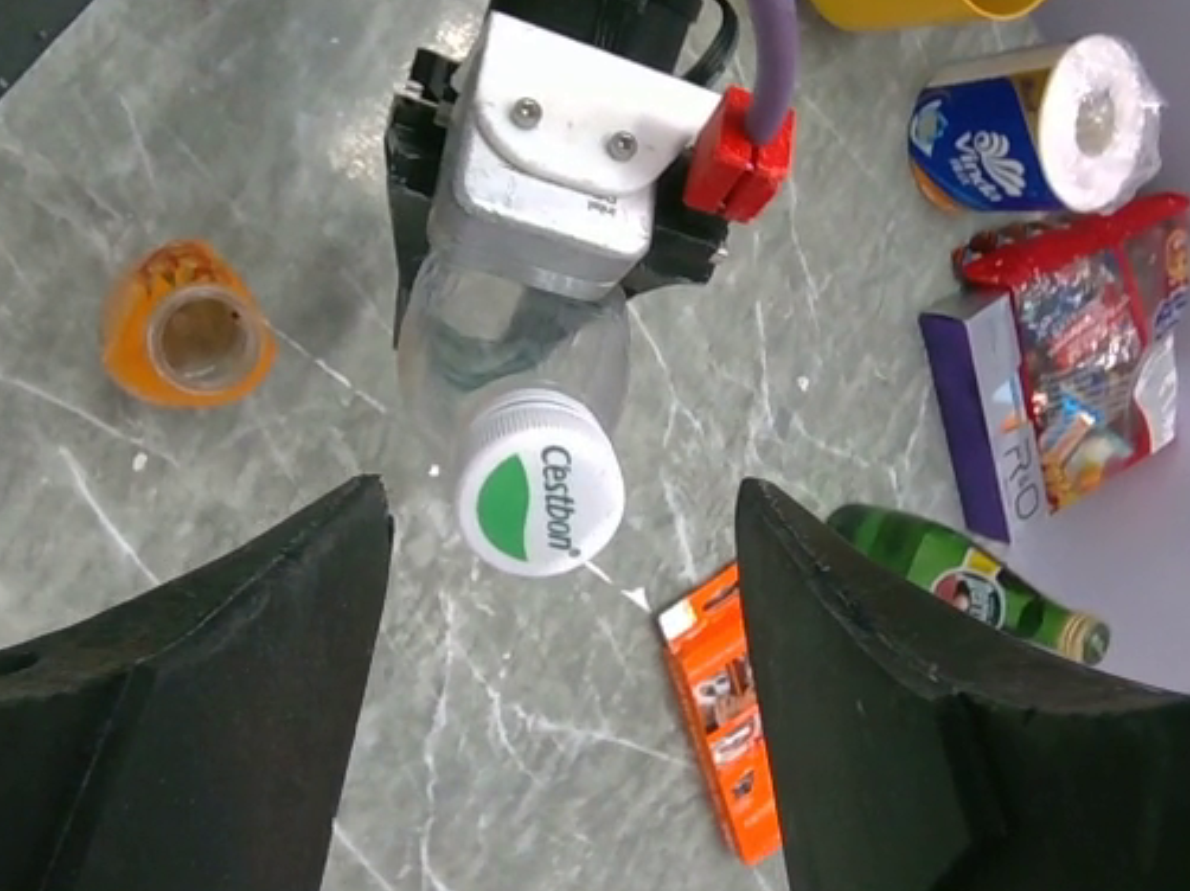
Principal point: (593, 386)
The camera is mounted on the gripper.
1. Provide the 3D position vector of the stubby translucent plastic bottle in the camera's frame, axes x forward, y left, z up, in metres.
(0.208, 0.017, 0.004)
